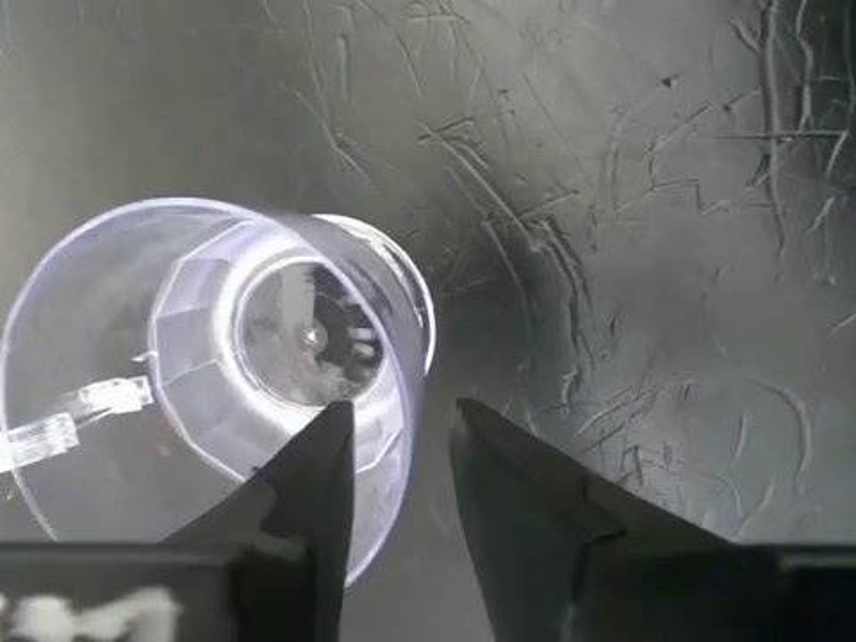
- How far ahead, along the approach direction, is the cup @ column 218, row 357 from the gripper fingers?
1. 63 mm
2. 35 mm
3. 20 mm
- 1. 63 mm
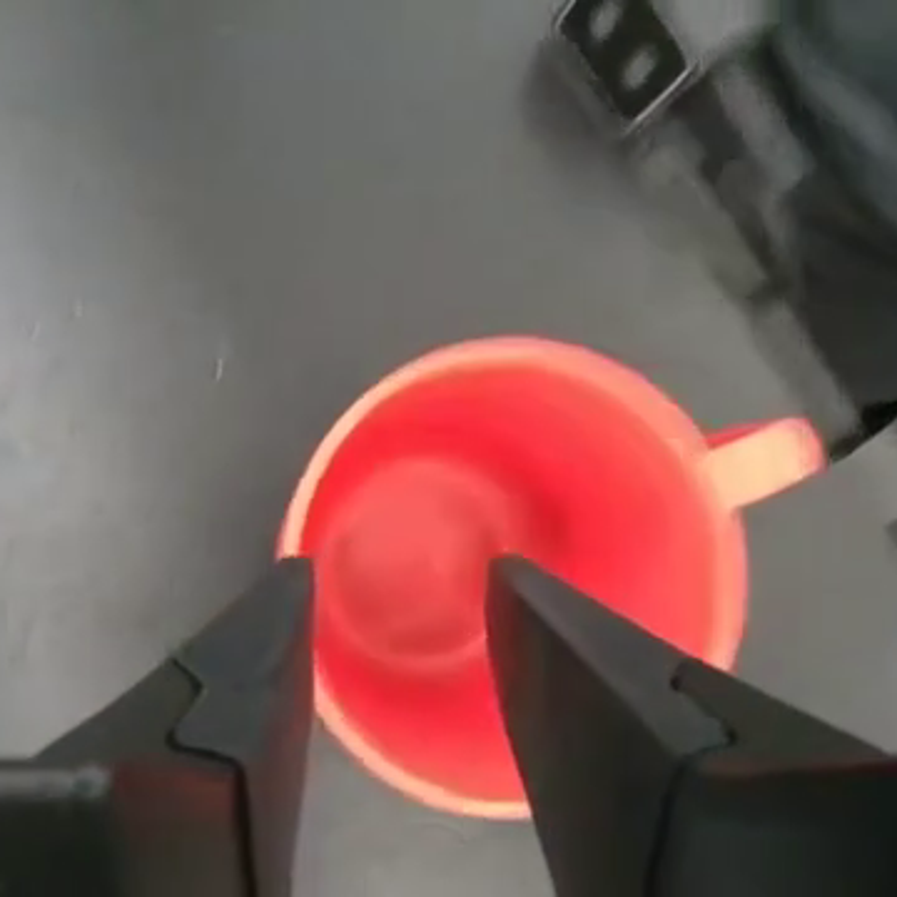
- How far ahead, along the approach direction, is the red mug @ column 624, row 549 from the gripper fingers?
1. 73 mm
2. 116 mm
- 1. 73 mm
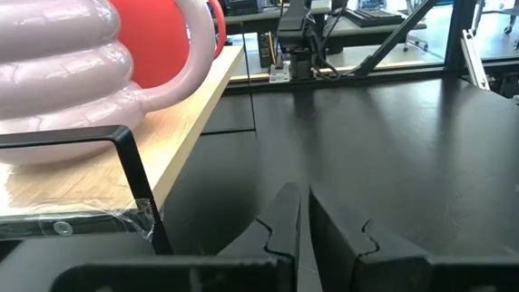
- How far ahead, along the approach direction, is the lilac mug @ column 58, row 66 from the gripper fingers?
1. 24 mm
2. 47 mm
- 2. 47 mm
